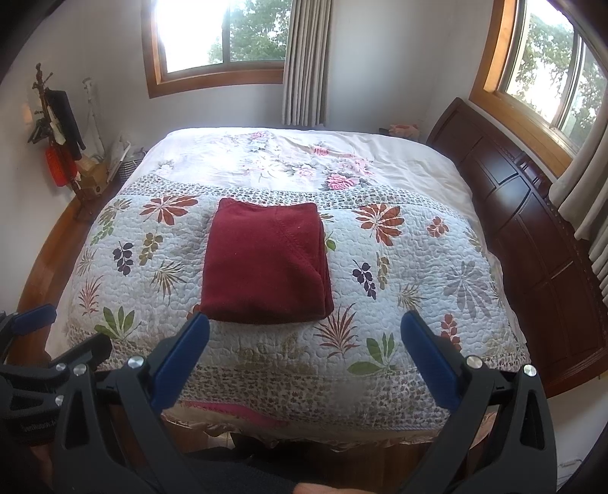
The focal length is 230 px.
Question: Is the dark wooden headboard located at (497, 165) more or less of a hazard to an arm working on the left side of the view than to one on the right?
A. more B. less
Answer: B

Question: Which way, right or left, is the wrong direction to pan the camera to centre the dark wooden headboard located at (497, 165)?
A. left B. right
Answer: A

